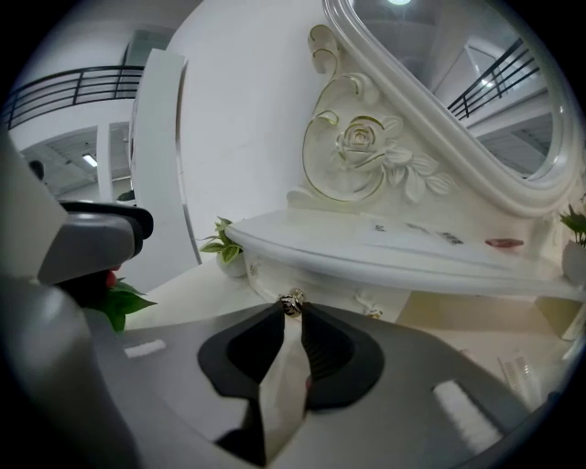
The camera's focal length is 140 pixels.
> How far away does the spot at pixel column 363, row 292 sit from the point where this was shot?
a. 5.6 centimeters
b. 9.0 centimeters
b. 9.0 centimeters
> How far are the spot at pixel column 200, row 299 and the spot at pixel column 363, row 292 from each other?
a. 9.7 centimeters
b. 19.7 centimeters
b. 19.7 centimeters
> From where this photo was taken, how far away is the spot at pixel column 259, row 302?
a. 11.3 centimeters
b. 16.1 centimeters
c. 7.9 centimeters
b. 16.1 centimeters
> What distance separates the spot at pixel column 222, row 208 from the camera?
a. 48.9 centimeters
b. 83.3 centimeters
a. 48.9 centimeters
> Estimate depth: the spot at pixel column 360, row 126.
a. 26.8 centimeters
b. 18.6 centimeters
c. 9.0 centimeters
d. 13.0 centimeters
d. 13.0 centimeters
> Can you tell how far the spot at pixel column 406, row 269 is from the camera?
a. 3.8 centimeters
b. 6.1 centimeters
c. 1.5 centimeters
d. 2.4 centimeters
b. 6.1 centimeters
